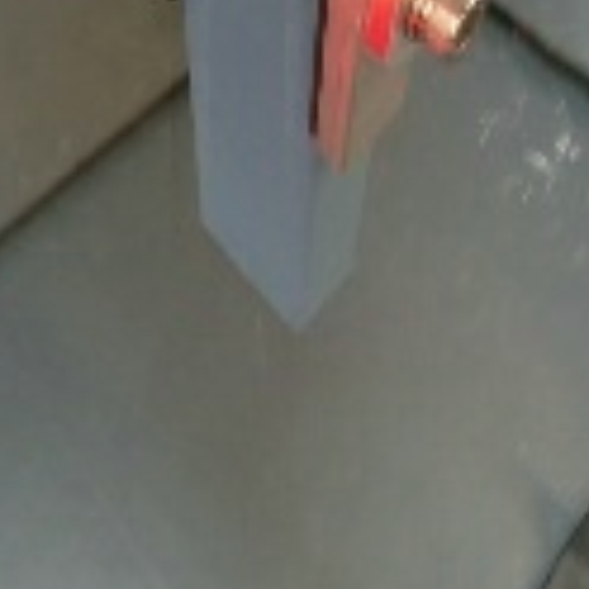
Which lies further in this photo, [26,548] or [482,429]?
[482,429]

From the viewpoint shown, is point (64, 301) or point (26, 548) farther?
point (64, 301)

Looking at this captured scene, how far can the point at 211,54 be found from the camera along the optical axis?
151 millimetres

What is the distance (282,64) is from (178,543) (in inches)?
6.15

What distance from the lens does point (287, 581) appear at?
253 millimetres

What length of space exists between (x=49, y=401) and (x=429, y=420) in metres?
0.138

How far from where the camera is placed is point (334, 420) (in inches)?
10.87

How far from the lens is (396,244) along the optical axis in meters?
0.308

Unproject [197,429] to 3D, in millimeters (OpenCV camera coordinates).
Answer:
(-35, 36, 270)

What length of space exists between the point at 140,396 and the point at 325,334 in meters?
0.072

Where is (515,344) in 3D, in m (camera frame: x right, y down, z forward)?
(0.084, 0.014, 0.295)

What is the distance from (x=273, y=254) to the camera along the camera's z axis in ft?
0.593

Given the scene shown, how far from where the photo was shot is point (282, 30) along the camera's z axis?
0.424 ft

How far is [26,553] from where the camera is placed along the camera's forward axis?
0.247 meters

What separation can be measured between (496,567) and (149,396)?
0.126 m

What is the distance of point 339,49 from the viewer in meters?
0.121

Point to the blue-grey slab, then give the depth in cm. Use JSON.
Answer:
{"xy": [273, 35], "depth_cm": 13.2}

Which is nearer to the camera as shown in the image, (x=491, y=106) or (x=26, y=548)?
(x=26, y=548)
